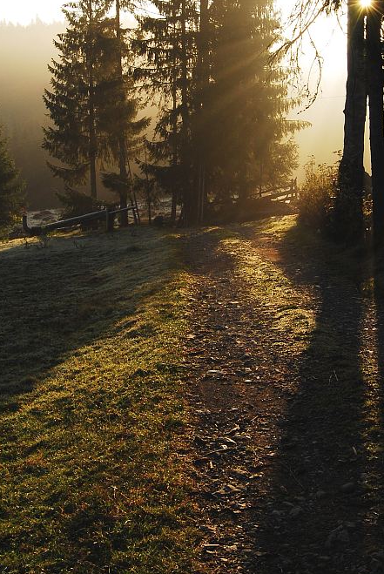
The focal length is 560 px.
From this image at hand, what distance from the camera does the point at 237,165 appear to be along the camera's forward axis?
89.5ft

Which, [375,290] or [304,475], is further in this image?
[375,290]

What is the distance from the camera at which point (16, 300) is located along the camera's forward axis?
13320 mm

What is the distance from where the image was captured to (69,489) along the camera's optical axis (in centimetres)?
586

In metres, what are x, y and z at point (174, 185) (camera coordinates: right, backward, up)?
(-0.85, -27.20, 5.03)

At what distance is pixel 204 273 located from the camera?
13.5 meters

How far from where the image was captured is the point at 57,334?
11022 millimetres

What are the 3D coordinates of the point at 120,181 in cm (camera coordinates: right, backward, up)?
(-379, -2943, 563)

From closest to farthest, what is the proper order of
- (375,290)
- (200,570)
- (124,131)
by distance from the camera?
1. (200,570)
2. (375,290)
3. (124,131)

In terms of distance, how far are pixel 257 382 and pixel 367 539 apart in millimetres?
3080

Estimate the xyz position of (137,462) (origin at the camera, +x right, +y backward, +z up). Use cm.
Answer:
(-57, -619, -179)

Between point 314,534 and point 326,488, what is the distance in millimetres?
620

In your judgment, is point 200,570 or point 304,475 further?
point 304,475

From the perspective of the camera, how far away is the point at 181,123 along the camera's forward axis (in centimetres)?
2649

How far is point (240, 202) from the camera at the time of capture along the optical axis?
94.1ft

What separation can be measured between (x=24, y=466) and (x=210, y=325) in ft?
14.1

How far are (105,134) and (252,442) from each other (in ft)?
86.0

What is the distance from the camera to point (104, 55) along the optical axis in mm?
27646

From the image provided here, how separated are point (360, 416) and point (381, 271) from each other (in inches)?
230

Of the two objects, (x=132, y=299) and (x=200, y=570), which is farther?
(x=132, y=299)

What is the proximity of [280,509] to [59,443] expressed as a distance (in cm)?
279

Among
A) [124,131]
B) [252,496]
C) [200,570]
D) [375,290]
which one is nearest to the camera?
[200,570]

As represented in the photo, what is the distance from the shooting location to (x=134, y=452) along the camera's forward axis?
6.39 m
